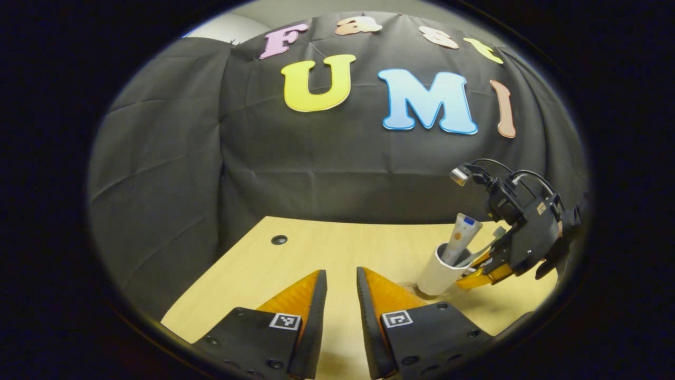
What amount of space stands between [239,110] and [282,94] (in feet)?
0.93

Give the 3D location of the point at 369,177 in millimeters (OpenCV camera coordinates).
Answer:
(145, -84, 718)

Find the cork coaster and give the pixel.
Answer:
(407,285)

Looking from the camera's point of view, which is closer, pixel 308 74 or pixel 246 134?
pixel 308 74

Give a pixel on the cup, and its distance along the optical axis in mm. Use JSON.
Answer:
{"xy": [435, 274], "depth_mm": 274}

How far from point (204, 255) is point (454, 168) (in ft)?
4.97

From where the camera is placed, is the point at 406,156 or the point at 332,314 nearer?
the point at 332,314

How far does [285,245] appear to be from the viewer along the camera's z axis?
1.896 feet

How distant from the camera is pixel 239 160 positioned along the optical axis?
2.674 feet

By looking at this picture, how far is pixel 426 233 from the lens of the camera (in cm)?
59.0

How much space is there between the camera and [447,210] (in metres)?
0.69

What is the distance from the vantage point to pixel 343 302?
1.096 feet

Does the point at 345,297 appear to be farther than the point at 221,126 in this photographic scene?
No

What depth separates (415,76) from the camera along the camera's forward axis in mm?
501

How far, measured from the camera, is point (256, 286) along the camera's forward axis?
1.221ft

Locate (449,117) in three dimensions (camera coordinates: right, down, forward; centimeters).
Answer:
(49.0, -37.9, 54.2)

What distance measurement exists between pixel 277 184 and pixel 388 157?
552mm

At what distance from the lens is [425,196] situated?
2.284 feet

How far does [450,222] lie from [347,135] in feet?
2.29
